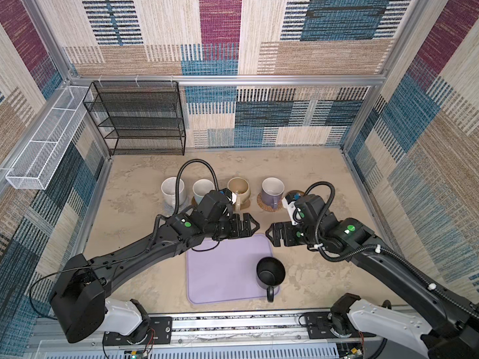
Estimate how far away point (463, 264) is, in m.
0.679
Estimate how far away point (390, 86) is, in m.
0.948
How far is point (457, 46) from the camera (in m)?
0.675
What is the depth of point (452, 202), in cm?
70.2
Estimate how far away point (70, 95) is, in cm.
92.5
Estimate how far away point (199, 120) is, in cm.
114.4
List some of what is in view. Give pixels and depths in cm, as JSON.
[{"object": "aluminium front rail", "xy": [274, 336], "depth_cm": 74.0}, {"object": "black mug", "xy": [271, 271], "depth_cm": 83.8}, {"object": "white wire mesh basket", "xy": [55, 130], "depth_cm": 81.4}, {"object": "black wire shelf rack", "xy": [132, 117], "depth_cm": 111.5}]
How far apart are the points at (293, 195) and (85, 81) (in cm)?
85.8
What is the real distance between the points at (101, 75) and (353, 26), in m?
0.911
